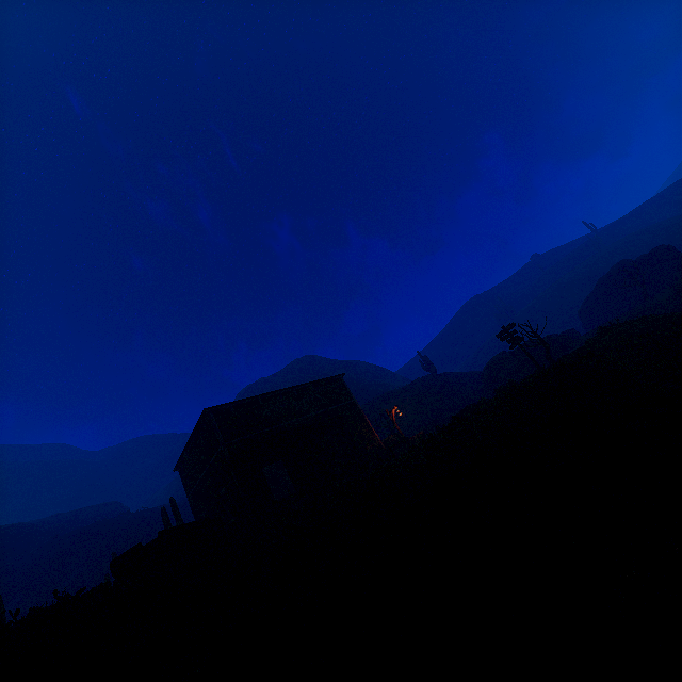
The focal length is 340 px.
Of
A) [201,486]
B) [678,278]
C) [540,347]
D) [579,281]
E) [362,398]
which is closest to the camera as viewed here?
[201,486]

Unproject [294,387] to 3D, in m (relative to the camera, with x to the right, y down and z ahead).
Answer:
(-3.01, 3.01, 22.12)

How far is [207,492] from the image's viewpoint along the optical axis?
65.2 feet

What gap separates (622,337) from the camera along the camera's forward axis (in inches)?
625

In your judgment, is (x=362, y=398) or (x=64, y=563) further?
(x=362, y=398)

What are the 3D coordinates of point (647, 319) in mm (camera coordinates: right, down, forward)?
(16186, -1154, 18016)

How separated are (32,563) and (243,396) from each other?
3916 cm

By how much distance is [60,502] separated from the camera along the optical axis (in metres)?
72.1

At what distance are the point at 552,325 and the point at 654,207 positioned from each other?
47.3m

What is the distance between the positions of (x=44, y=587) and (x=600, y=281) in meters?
67.5

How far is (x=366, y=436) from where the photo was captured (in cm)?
2284

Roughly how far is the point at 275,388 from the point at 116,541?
33.1m

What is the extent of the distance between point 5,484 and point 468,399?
98496mm

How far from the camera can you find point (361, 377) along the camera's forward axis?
6047cm

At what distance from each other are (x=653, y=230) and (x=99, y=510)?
325ft

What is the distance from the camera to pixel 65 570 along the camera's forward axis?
3400cm

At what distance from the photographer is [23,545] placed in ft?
135

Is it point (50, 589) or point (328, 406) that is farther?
point (50, 589)

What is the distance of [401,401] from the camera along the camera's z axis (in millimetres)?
40469

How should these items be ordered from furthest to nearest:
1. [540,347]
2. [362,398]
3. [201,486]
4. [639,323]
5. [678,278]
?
[362,398]
[678,278]
[540,347]
[201,486]
[639,323]

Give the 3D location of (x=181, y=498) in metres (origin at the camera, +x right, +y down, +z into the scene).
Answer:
(-26.37, 26.01, 56.44)

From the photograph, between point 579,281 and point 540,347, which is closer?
point 540,347

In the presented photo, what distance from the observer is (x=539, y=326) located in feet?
203
